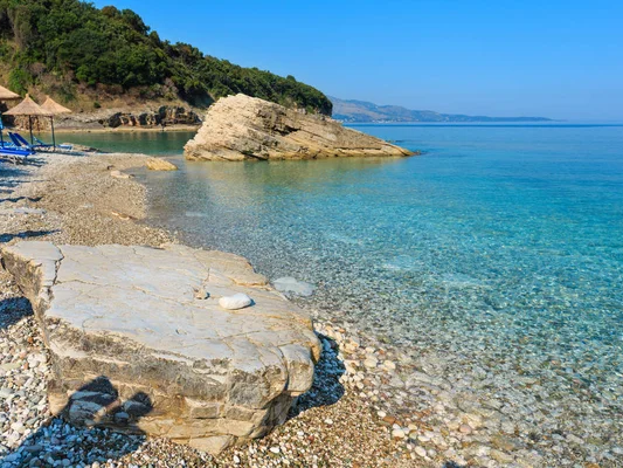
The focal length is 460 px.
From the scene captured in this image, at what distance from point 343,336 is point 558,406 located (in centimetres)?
342

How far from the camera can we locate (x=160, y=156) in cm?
4004

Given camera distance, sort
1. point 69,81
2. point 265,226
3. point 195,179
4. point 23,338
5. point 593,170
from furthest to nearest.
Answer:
point 69,81
point 593,170
point 195,179
point 265,226
point 23,338

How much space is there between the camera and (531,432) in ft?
18.9

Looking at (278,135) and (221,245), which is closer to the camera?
(221,245)

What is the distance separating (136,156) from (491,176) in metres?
27.2

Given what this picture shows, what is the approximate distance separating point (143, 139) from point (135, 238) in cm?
4845

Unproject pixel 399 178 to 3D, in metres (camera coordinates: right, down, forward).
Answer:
(5.87, -3.72, 30.85)

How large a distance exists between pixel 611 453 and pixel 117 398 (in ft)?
18.6

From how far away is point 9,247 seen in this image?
7588mm

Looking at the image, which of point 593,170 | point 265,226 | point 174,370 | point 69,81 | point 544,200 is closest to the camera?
point 174,370

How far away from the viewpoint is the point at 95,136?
6104cm

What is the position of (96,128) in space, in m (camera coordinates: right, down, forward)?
(-32.36, -15.93, 70.49)

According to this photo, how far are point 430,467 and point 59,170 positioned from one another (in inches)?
1037

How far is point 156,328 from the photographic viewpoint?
207 inches

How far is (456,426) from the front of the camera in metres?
5.81

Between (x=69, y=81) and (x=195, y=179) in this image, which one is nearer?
(x=195, y=179)

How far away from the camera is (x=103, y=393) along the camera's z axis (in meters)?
4.79

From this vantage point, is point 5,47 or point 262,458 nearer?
point 262,458

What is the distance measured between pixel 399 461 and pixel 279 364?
5.68ft

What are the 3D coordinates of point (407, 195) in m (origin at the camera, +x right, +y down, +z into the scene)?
(4.98, -1.97, 23.92)

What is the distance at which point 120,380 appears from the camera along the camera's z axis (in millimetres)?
4807

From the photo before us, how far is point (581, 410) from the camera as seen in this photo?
20.4 ft
